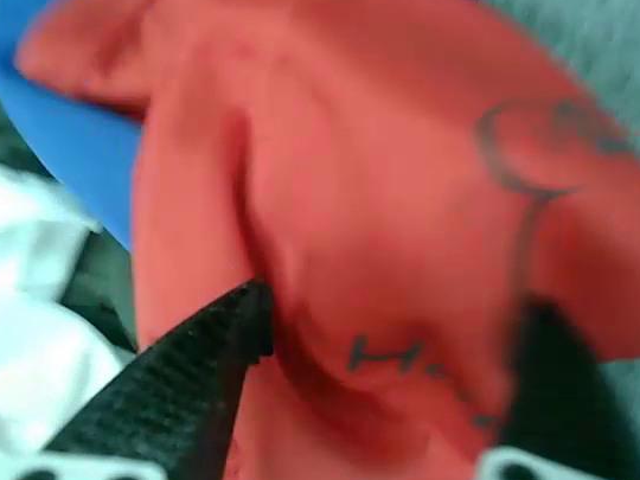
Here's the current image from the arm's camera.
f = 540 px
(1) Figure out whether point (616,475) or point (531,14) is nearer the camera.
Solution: point (616,475)
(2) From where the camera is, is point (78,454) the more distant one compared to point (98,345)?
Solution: no
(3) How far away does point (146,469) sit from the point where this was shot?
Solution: 7.6 centimeters
